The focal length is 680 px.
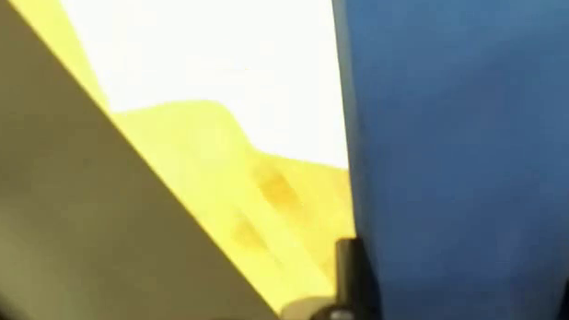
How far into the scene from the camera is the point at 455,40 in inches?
5.44

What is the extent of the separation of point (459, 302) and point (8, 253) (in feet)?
8.36

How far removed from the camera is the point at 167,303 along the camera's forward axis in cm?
245.9

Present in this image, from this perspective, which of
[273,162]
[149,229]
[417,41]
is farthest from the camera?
[149,229]

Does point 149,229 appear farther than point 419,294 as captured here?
Yes

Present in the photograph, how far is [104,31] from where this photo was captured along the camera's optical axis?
1.505 feet

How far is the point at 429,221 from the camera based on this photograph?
14.1cm

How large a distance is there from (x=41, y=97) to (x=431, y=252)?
1.95 metres

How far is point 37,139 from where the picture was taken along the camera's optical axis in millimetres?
2062

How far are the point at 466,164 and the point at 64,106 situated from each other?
192.8cm

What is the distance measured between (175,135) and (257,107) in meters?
0.08

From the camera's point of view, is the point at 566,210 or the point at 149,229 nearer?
the point at 566,210

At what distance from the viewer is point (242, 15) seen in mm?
417

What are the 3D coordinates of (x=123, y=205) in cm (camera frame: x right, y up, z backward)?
(-50.2, -14.4, -216.2)

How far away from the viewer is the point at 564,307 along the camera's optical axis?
14.2 centimetres

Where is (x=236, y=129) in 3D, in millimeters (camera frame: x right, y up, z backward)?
(-35, 22, -501)

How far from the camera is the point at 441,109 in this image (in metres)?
0.14
